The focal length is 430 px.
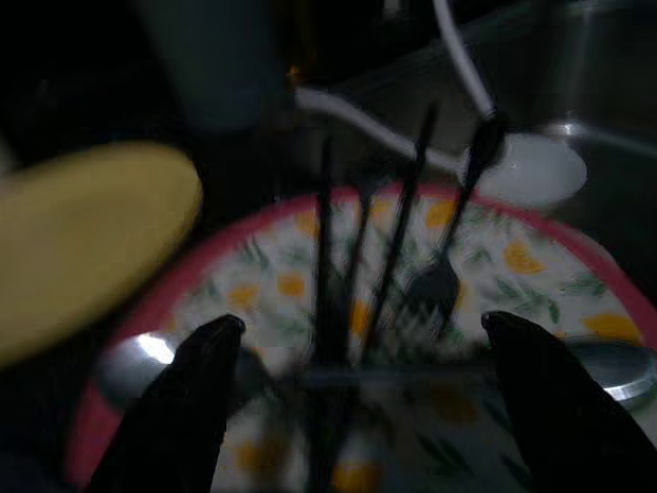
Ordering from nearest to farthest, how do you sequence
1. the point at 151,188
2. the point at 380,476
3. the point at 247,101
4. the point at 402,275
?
the point at 380,476
the point at 402,275
the point at 151,188
the point at 247,101

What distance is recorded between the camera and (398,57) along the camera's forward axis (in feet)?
1.450

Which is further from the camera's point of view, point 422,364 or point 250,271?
point 250,271

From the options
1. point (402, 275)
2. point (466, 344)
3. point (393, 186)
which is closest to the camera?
point (466, 344)

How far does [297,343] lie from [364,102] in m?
0.314

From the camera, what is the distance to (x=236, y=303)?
0.636 ft

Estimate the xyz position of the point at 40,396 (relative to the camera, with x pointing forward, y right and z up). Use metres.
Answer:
(0.186, -0.127, -0.066)

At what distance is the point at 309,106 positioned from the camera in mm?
398

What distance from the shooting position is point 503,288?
0.176m

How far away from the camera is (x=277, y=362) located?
0.168m

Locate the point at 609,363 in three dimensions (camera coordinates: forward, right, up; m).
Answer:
(0.131, 0.088, -0.037)

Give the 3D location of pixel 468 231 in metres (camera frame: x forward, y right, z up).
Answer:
(0.201, 0.067, 0.007)

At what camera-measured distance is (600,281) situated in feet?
0.531

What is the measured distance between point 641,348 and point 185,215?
229 mm

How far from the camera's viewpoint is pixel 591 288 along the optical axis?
162 millimetres

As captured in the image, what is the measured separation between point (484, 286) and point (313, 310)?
0.242ft

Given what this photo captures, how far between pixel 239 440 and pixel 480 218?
143 millimetres

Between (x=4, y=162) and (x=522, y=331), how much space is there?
0.407 metres

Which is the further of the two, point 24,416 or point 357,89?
point 357,89

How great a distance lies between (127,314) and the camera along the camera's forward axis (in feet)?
0.710

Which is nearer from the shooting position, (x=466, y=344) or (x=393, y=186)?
(x=466, y=344)

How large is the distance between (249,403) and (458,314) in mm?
89

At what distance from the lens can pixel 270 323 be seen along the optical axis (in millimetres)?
184
